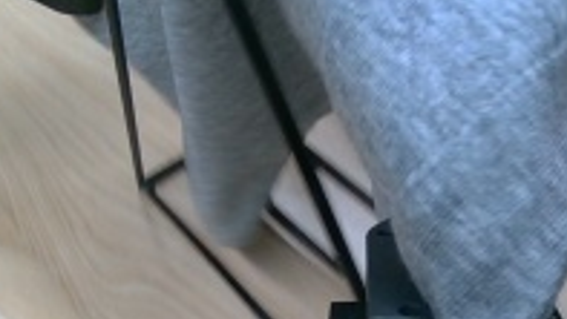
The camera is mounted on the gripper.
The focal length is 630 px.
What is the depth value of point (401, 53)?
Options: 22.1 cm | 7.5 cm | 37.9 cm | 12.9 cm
7.5 cm

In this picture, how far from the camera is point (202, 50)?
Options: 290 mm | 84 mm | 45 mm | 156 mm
156 mm

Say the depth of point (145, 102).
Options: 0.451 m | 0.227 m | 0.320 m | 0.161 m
0.320 m

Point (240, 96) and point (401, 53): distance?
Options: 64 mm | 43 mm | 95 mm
95 mm

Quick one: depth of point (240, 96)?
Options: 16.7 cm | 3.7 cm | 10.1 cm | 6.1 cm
16.7 cm

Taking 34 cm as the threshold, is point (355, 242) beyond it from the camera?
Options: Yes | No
No

